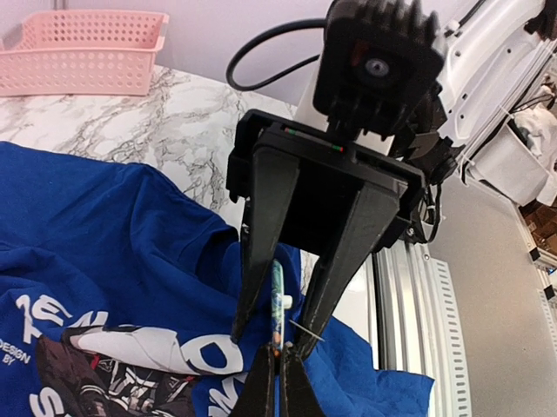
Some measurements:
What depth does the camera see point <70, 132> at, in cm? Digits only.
32.2

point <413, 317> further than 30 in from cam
no

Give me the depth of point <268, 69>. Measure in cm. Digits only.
56.9

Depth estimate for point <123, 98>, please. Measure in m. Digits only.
0.398

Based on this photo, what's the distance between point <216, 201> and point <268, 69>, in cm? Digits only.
36.8

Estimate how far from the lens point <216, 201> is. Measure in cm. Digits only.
33.0

